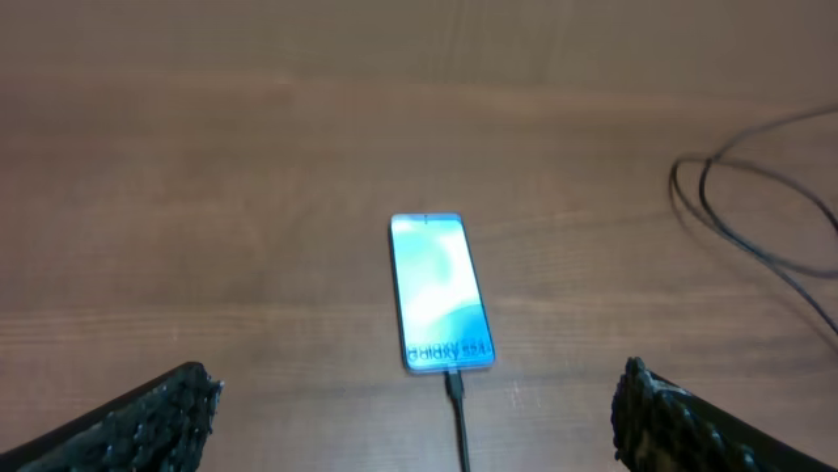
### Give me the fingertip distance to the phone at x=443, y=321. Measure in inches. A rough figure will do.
10 inches.

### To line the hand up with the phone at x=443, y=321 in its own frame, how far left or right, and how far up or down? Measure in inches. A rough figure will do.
1 inch to the right / 6 inches down.

